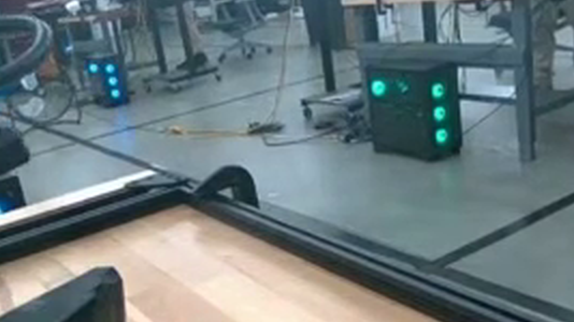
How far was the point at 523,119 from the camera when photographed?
3.265 m

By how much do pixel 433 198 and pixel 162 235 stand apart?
7.613 feet

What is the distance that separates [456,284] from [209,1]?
4.780 metres

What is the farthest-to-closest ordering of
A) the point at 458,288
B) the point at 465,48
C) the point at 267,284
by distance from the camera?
the point at 465,48 > the point at 267,284 > the point at 458,288

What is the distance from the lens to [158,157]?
12.467 feet

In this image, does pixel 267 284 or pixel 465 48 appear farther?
pixel 465 48

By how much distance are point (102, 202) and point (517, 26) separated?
2.676 meters

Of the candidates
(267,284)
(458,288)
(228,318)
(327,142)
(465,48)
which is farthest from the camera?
(327,142)

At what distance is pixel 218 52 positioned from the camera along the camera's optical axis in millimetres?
5139

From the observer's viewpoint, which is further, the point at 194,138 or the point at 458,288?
the point at 194,138

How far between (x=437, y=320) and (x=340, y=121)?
3.639 m

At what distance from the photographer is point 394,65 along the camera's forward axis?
11.259 feet

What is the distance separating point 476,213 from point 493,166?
58.0 cm

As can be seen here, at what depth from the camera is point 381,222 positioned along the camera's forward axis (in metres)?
2.767

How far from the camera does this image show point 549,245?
7.690 feet

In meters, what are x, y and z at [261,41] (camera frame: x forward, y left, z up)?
(5.085, 0.184, 0.850)

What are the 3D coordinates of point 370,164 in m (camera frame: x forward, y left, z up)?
(3.527, -0.423, -0.020)

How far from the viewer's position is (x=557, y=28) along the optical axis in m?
3.574

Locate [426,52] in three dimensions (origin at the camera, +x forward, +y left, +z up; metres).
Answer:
(3.396, -0.673, 0.518)

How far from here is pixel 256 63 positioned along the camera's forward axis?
5121mm

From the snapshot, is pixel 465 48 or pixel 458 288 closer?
pixel 458 288

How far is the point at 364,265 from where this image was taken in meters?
0.539

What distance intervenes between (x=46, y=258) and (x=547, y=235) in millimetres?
2066
